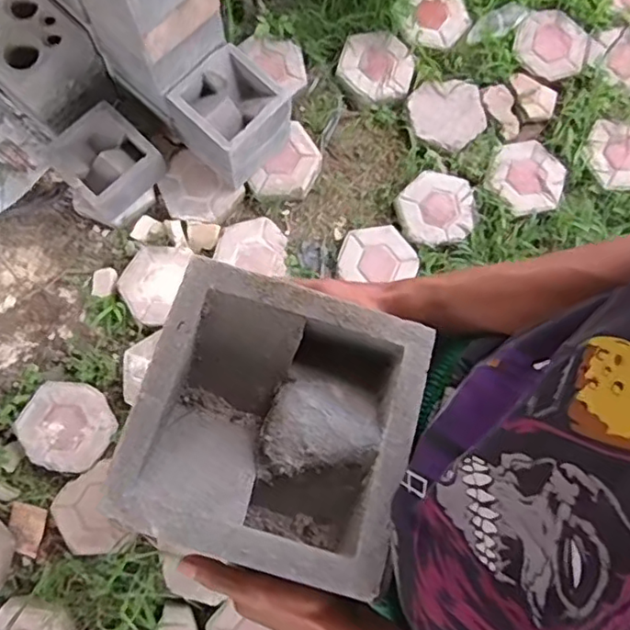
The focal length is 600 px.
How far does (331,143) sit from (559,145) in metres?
0.597

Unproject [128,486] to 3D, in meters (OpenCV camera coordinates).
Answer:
(-0.124, 0.114, 0.396)

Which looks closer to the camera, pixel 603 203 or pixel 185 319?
pixel 185 319

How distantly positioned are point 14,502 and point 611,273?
4.405 feet

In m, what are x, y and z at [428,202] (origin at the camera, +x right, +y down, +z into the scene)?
(0.288, -0.286, 1.522)

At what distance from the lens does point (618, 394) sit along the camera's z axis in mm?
262

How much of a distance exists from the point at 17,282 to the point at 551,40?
1518mm

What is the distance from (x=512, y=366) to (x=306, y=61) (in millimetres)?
1397

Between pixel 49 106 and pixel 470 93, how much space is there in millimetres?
1050

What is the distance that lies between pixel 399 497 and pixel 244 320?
17.3 centimetres

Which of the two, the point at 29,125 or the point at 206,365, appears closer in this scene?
the point at 206,365

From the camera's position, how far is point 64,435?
130.7cm

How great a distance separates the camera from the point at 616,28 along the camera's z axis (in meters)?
1.627

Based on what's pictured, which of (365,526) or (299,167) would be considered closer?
(365,526)

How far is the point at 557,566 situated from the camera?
0.287 m

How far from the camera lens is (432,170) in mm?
1539

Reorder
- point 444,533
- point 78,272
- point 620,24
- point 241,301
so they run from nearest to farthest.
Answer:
point 444,533 < point 241,301 < point 78,272 < point 620,24

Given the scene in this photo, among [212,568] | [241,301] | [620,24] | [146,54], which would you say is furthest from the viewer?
[620,24]

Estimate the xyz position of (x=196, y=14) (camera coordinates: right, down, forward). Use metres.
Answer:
(-0.230, -0.585, 1.158)

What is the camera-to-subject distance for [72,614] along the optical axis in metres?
1.290

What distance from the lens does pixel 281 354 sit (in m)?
0.466

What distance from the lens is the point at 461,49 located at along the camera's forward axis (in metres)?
1.597

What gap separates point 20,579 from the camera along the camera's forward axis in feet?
4.342
